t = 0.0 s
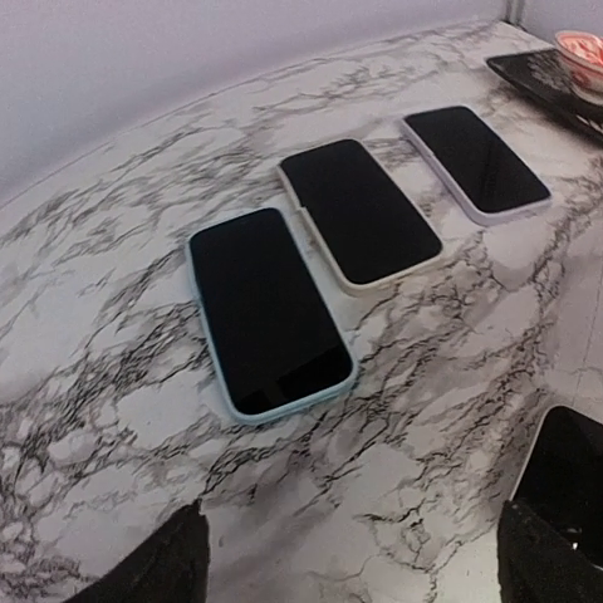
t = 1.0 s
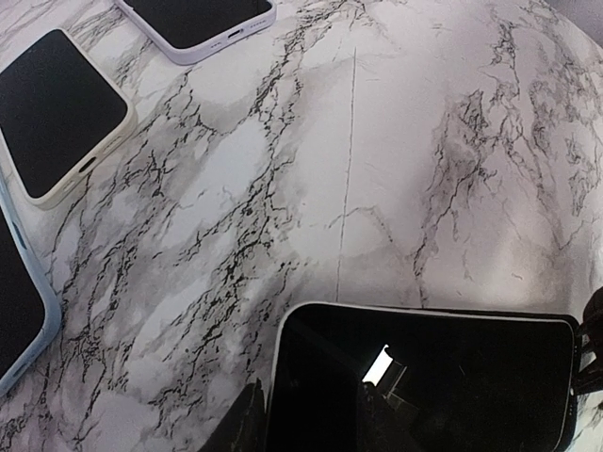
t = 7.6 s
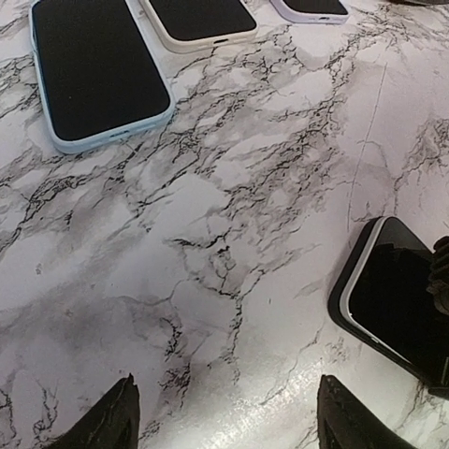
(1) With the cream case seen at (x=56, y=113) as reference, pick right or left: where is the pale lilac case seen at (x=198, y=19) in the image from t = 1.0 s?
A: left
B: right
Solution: B: right
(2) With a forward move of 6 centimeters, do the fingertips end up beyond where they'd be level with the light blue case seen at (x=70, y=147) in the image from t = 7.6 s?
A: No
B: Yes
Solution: A: No
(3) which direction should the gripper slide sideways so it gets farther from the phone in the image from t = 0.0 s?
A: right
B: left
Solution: A: right
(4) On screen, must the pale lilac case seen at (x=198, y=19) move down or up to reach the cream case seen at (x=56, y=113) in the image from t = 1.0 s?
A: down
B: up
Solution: A: down
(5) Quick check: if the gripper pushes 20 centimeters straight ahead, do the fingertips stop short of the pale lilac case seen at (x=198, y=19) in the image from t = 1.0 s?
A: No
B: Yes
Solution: A: No
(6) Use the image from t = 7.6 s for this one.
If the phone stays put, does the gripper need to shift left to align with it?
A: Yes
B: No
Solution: A: Yes
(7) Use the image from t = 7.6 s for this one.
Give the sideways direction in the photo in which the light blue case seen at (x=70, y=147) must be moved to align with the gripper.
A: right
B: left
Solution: A: right
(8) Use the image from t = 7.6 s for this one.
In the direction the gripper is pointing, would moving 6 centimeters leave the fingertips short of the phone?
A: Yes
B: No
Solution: A: Yes
